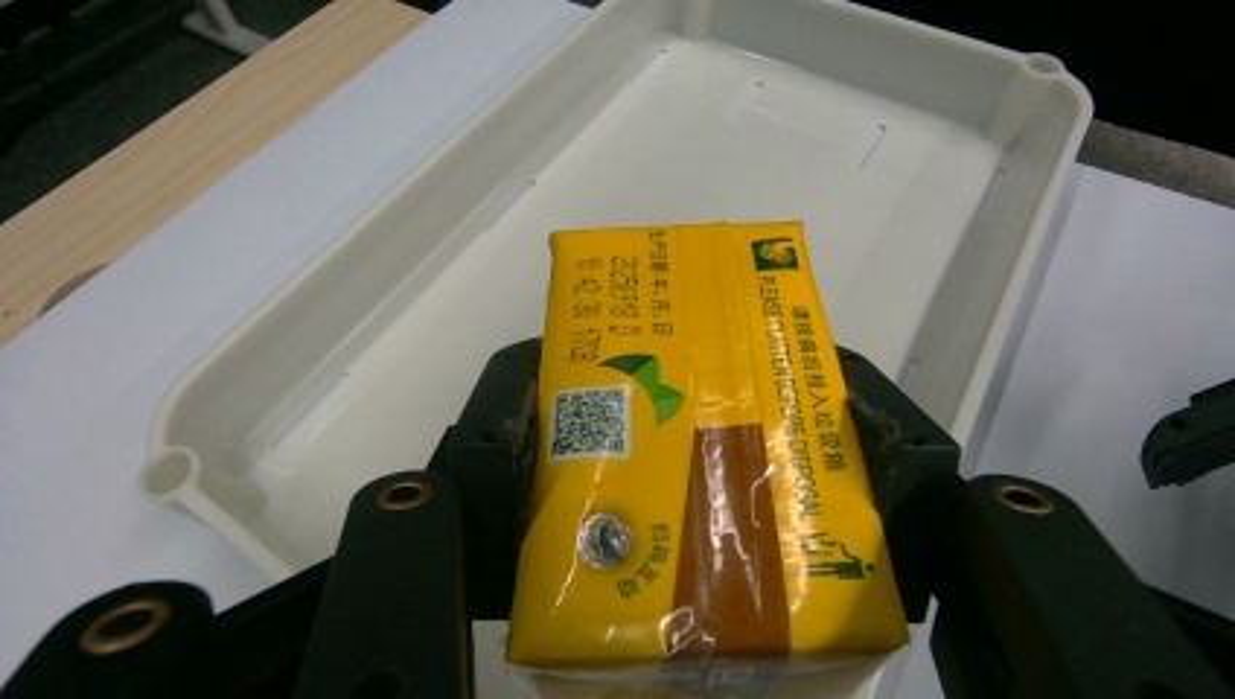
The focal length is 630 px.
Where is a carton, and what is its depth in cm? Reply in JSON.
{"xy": [700, 467], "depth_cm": 7.8}
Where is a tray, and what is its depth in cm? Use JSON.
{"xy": [945, 307], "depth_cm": 23.6}
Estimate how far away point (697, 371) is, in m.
0.09
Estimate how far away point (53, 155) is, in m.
1.31
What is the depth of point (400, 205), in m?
0.24
